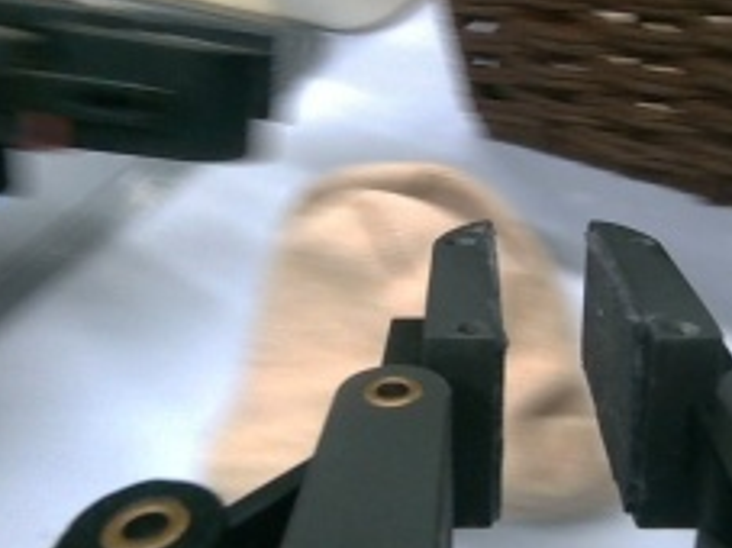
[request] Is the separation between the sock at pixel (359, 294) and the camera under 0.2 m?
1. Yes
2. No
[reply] 1
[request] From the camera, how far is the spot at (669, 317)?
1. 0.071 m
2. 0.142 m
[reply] 1
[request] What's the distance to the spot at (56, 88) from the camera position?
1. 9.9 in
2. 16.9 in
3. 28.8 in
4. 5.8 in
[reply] 4
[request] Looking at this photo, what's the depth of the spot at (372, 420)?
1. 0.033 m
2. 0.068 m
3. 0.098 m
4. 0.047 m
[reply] 2
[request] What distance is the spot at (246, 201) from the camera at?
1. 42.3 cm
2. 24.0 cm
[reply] 2
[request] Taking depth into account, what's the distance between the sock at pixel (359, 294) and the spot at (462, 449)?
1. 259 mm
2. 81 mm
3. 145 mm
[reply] 2
